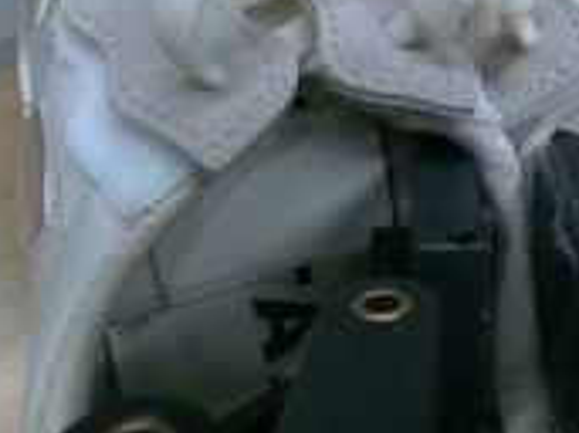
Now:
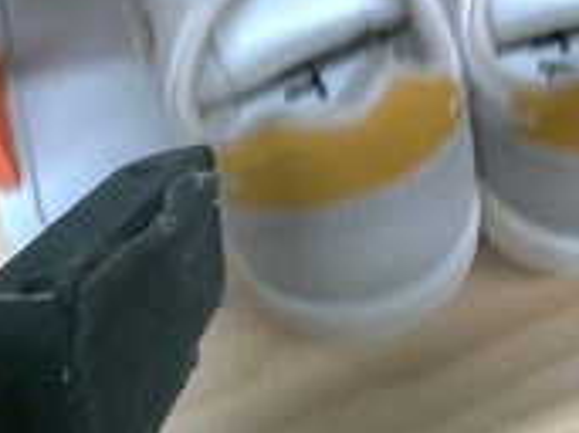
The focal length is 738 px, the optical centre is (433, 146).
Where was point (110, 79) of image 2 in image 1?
out of view
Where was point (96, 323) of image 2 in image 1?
on the gripper
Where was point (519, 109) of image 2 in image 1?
moved
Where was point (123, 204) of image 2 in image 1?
on the gripper
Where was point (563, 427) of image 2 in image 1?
hidden
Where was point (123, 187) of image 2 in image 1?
on the gripper
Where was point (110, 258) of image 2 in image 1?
on the gripper
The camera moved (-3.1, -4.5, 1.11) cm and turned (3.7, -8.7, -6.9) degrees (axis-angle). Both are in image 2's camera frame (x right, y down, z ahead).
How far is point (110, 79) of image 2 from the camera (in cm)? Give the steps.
In image 1: out of view, so can't triangulate
Estimated depth ≈ 21.4 cm
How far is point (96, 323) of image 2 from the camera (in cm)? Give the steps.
In image 1: it moves with the camera, so can't triangulate
Estimated depth ≈ 6.7 cm
